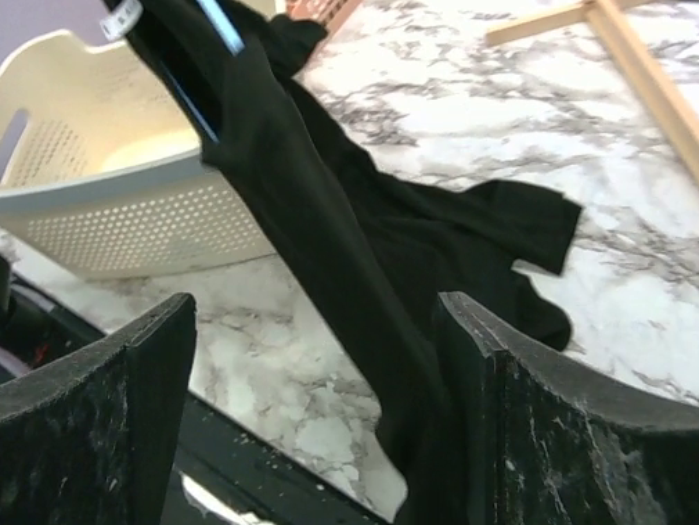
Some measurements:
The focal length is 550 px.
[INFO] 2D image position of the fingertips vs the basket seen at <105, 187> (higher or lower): lower
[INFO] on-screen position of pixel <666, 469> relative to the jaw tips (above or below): below
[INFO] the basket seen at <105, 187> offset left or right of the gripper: left 20.4 cm
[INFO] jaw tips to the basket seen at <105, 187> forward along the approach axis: 27.1 cm
